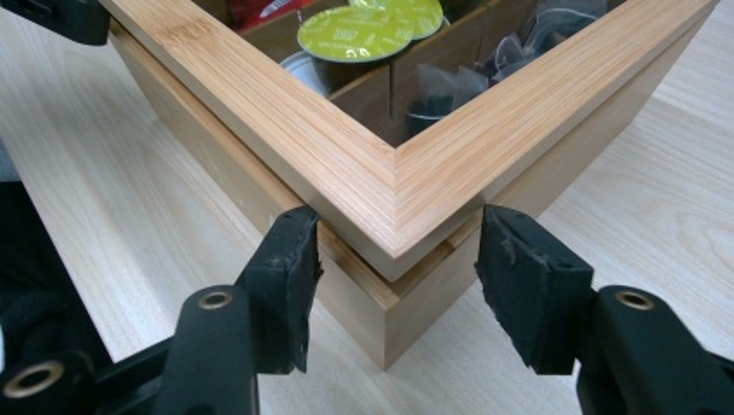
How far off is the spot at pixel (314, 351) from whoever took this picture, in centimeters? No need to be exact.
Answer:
17 centimeters
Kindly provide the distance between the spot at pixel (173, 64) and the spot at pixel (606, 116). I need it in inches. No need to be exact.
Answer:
7 inches
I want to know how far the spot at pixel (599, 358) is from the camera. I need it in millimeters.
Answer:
63 millimeters
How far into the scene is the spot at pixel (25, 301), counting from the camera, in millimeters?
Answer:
213 millimeters
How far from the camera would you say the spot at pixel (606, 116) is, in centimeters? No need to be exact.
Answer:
17 centimeters
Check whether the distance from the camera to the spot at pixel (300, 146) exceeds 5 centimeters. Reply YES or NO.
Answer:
YES
